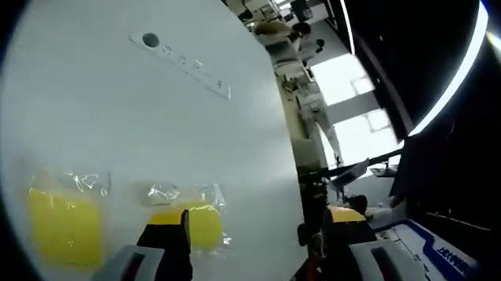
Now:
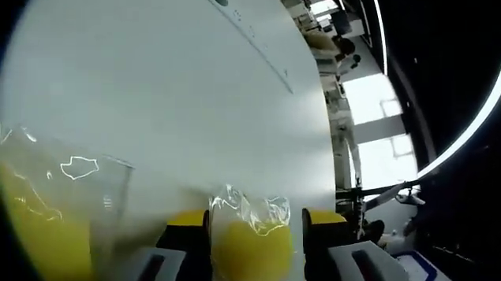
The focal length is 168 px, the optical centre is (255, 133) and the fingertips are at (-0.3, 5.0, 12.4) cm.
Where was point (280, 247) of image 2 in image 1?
[210, 221]
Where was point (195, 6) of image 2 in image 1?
[129, 55]
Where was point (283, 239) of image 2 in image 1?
[212, 215]
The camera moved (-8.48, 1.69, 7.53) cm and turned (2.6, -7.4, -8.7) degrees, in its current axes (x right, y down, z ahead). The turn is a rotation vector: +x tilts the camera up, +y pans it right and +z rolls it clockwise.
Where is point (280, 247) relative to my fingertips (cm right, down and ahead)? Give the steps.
In image 1: (210, 221)
Lens distortion: too large to triangulate
Estimated depth ≈ 13.2 cm
Right of the camera ≈ 2.4 cm
Down from the camera ≈ 11.0 cm
Offset = (right, down, depth) − fingertips = (2.4, 11.0, 13.2) − (-0.3, 5.0, 12.4) = (2.7, 6.0, 0.8) cm
Between the fingers? no
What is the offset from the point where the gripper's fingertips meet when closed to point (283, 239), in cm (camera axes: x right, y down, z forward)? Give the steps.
In image 1: (212, 215)
Lens distortion: too large to triangulate
Estimated depth ≈ 13.9 cm
Right of the camera ≈ 2.8 cm
Down from the camera ≈ 10.5 cm
Offset = (right, down, depth) − fingertips = (2.8, 10.5, 13.9) − (-0.3, 5.0, 12.4) = (3.1, 5.5, 1.5) cm
Between the fingers? no
